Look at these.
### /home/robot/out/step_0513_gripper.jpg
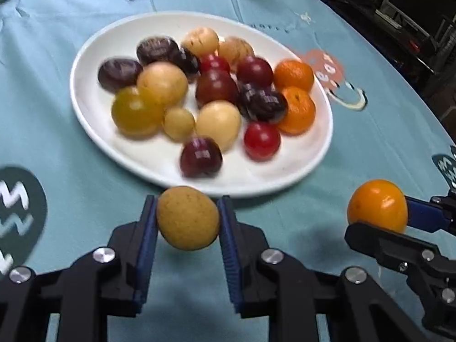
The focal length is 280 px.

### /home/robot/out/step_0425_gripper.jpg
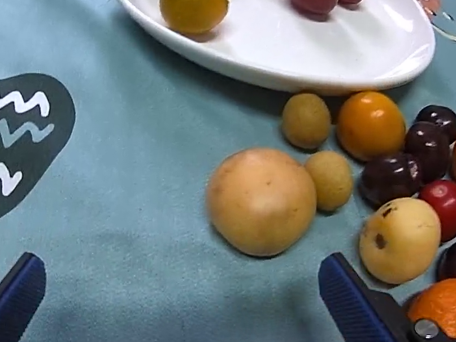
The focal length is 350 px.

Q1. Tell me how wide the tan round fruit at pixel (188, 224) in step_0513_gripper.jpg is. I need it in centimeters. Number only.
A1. 2.5

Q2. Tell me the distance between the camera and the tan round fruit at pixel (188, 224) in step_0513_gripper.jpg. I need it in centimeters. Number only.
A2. 10.3

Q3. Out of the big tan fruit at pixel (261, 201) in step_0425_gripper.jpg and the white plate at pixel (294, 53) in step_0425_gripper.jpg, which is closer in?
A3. big tan fruit

